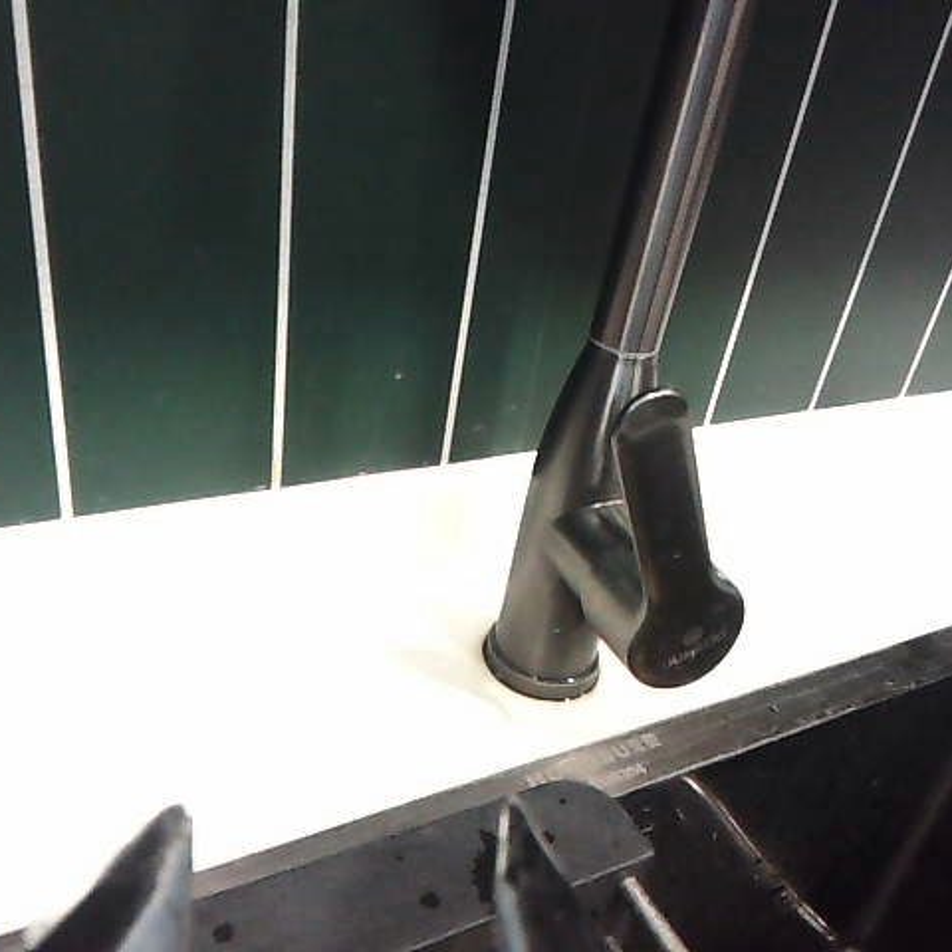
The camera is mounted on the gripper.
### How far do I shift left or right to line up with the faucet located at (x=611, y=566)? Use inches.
right 2.6 in

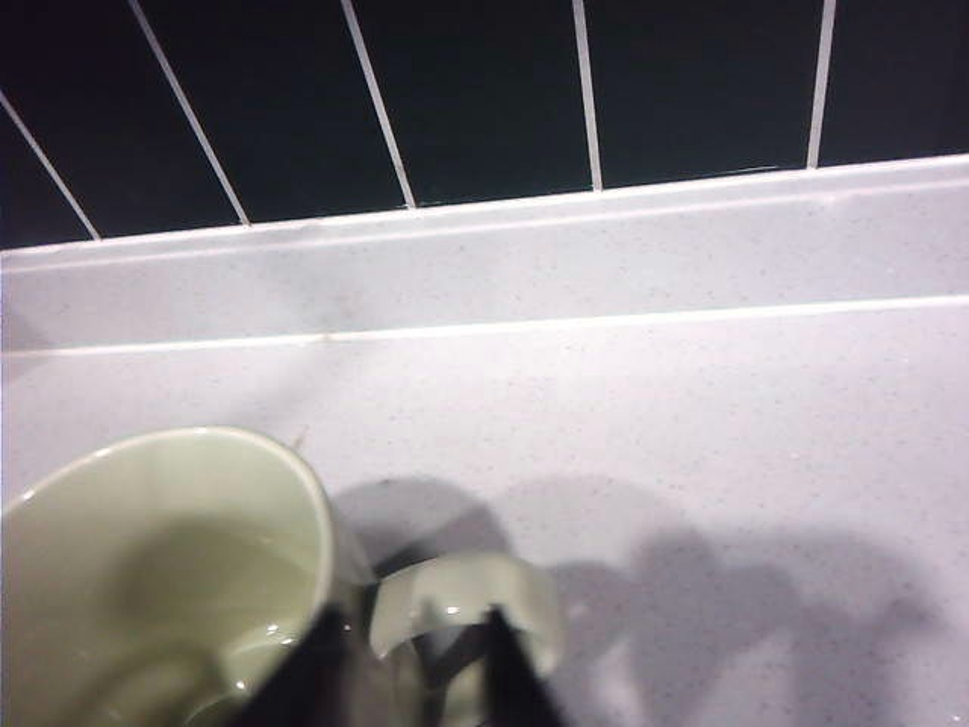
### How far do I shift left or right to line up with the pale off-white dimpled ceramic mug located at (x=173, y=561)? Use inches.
left 2.8 in

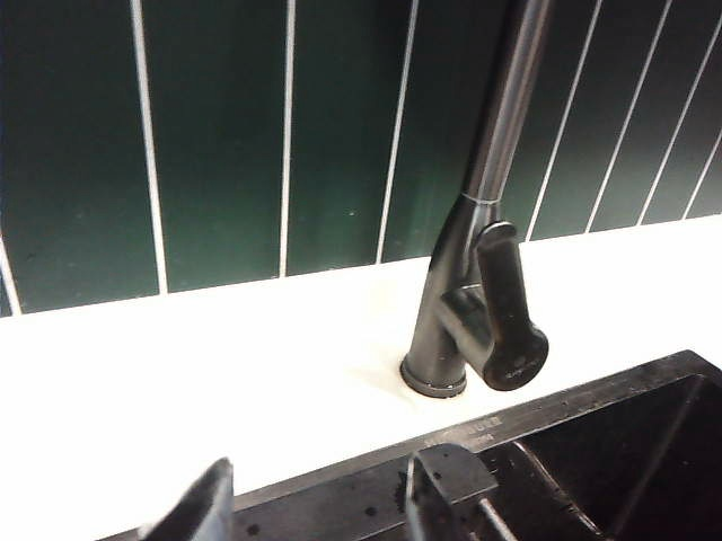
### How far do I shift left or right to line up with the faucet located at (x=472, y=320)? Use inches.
right 2.6 in

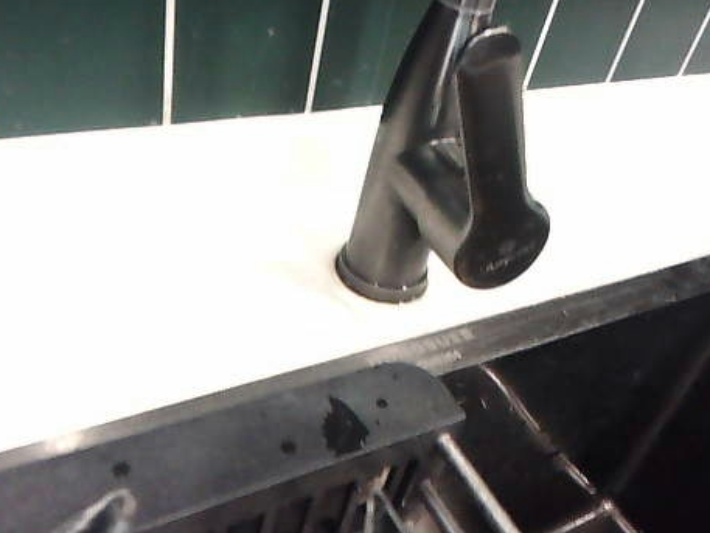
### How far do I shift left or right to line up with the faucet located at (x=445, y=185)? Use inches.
right 2.3 in

